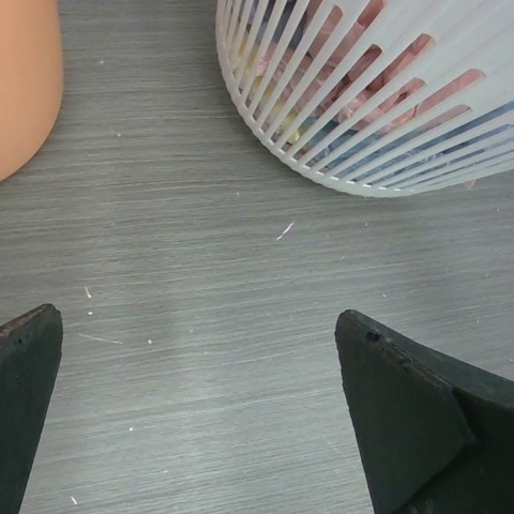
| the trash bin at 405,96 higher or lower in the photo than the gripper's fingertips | Higher |
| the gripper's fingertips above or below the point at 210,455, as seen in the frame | Above |
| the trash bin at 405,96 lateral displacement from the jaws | Right: 4.3 in |
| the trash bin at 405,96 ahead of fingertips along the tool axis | 5.6 in |
